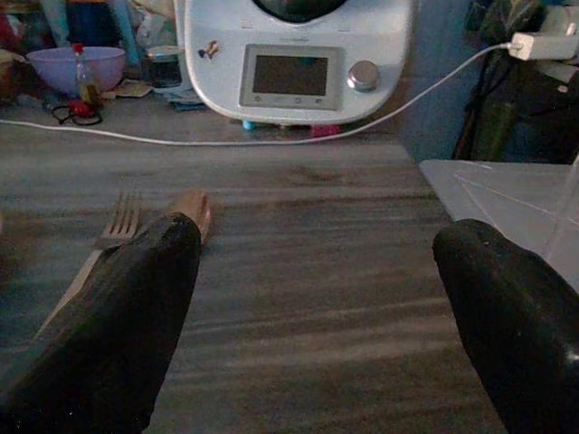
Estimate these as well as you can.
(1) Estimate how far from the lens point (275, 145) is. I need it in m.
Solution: Somewhere near 0.414 m.
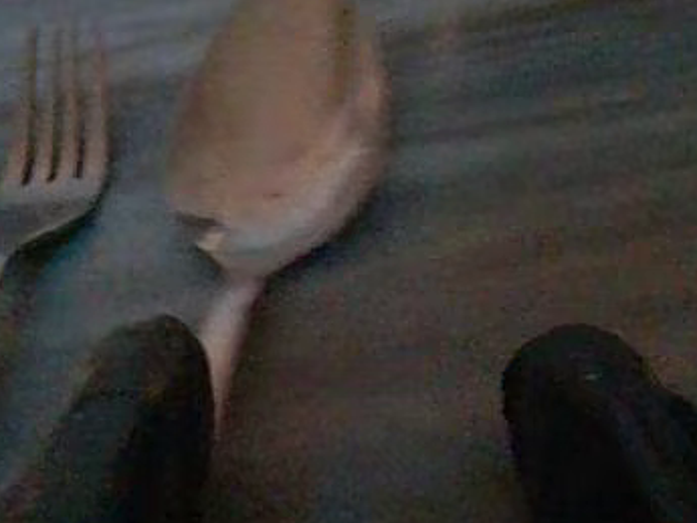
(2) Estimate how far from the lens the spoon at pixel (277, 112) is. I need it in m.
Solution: Somewhere near 0.138 m.
